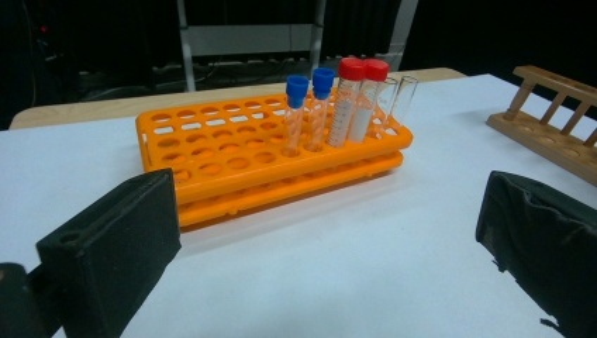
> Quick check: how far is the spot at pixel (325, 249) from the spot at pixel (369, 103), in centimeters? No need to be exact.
12 centimeters
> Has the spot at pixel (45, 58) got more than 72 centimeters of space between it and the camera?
yes
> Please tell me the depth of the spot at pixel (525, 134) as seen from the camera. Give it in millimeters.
402 millimeters
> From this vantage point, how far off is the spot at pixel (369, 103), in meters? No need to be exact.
0.25 meters
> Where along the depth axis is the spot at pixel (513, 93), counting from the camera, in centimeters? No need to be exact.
56 centimeters
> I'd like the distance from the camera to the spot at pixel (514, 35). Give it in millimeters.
1066 millimeters
